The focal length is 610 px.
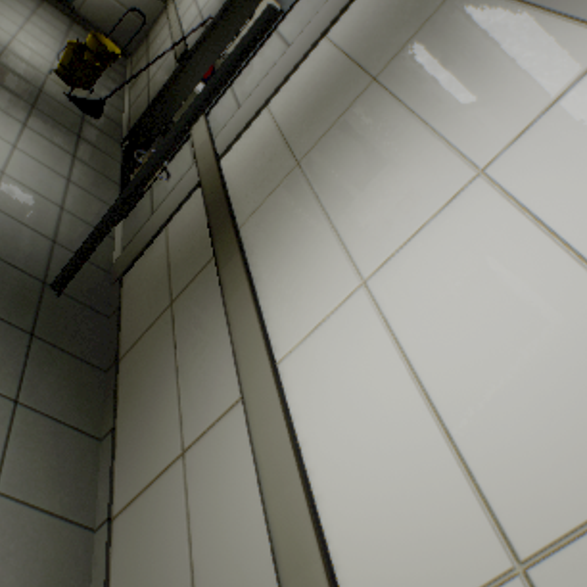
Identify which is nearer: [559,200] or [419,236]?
[559,200]

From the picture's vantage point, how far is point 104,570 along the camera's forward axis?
243 centimetres

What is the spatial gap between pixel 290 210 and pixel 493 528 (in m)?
1.64

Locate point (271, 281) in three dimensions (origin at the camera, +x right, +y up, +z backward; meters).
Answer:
(-0.11, 0.06, -2.59)

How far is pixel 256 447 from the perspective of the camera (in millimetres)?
2058

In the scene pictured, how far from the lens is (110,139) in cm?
606

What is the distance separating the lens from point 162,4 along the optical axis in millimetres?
8596

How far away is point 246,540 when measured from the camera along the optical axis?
196 cm

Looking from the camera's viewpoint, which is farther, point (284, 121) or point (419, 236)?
point (284, 121)

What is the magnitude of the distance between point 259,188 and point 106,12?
22.9 feet

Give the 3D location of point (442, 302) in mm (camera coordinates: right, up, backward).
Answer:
(400, -15, -1845)

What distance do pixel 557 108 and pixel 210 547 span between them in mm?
1714

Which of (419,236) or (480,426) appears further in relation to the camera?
(419,236)

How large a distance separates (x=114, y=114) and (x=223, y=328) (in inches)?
193

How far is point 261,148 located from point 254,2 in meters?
2.94

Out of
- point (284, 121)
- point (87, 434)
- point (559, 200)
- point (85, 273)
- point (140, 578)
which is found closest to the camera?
point (559, 200)

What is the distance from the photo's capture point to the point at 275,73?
368 cm

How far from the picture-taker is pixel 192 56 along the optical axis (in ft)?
18.7

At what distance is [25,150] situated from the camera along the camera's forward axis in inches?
180

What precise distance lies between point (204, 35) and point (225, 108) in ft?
6.41

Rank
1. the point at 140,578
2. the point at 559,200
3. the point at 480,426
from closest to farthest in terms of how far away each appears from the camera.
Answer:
the point at 480,426, the point at 559,200, the point at 140,578

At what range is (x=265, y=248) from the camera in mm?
2765

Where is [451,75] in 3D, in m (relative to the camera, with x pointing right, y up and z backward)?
(0.56, 0.81, -2.34)
